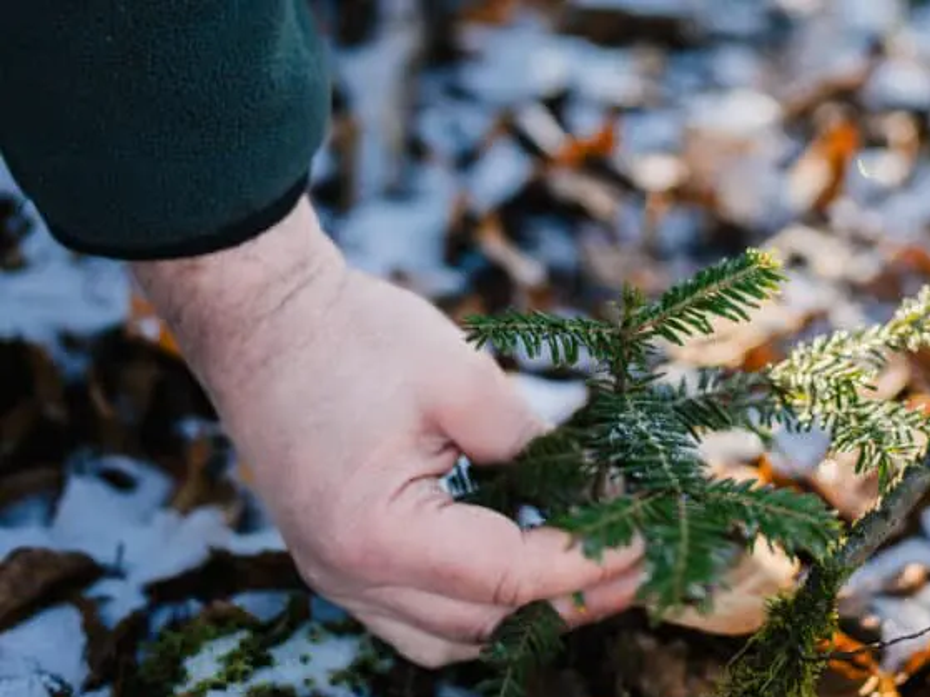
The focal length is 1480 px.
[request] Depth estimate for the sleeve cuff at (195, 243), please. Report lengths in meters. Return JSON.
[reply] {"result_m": 0.546}
